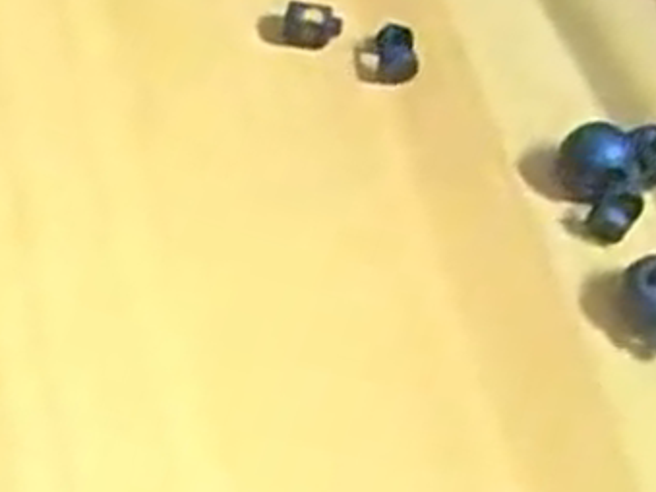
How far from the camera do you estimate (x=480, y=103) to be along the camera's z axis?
0.32 m

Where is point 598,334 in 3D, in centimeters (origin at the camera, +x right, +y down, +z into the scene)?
(5.4, 1.7, 29.1)

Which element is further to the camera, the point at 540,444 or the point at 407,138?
the point at 407,138

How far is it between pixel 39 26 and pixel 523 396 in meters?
0.16

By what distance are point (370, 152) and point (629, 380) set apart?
80 mm

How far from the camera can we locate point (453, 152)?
12.64 inches

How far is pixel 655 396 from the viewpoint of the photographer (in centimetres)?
28.7

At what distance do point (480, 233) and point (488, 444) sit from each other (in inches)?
1.79

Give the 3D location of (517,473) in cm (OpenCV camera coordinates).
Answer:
(3.8, 4.5, 29.3)

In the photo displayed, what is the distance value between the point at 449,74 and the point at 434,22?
0.02 meters

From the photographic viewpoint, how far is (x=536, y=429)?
0.29 m

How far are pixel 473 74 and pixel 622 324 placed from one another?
0.228 ft

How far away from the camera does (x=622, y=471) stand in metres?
0.28

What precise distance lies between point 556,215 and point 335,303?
5.2 cm

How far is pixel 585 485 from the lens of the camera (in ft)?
0.94

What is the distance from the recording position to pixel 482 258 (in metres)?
0.31

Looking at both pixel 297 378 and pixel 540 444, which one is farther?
pixel 297 378

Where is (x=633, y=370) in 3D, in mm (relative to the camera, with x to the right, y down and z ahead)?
(60, 24, 288)

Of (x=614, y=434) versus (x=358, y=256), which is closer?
(x=614, y=434)

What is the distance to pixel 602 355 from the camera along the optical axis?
29.1 cm

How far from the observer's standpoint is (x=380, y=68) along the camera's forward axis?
0.33 metres
